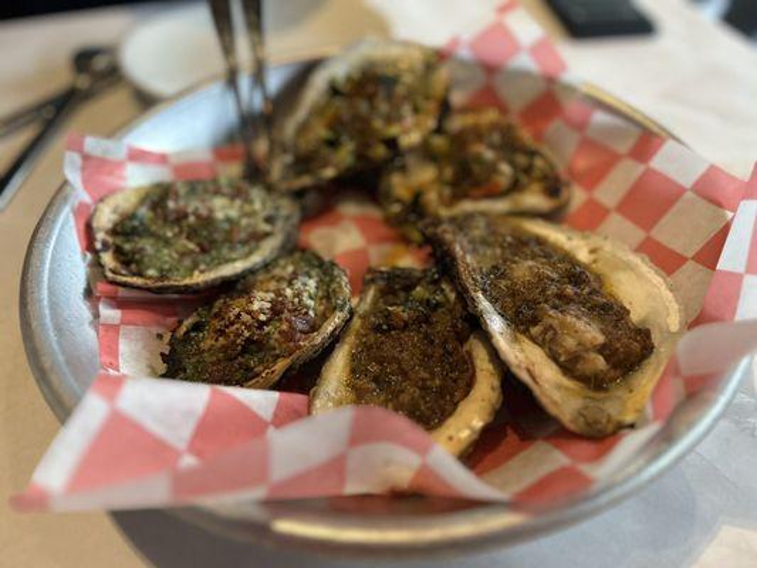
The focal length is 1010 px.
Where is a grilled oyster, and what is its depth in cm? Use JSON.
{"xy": [565, 313], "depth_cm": 39.3}
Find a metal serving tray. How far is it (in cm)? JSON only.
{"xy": [298, 520], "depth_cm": 32.1}
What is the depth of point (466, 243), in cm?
43.4
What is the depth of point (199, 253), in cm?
45.1
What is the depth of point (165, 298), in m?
0.441
